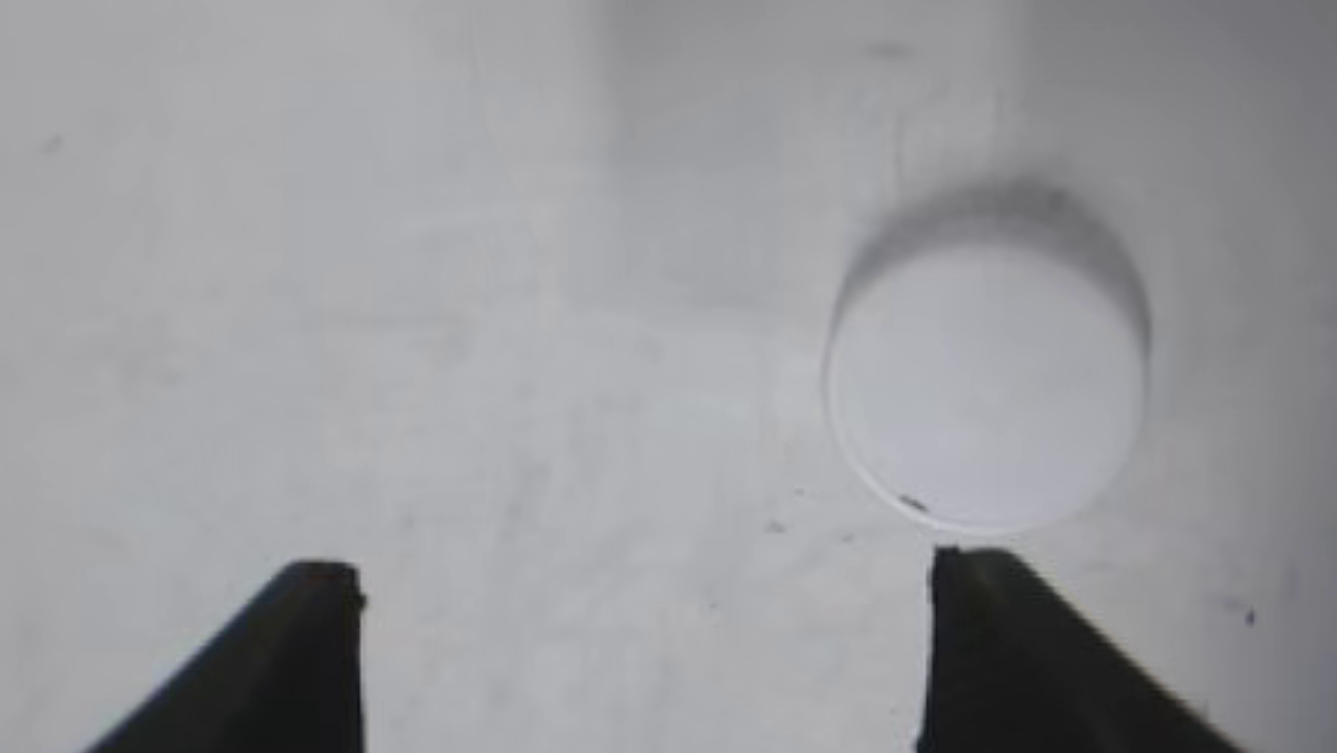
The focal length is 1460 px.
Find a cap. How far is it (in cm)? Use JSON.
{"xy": [990, 364], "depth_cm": 18.1}
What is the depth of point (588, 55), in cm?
18.5
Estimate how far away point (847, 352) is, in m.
0.186
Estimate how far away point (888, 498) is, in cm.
18.5
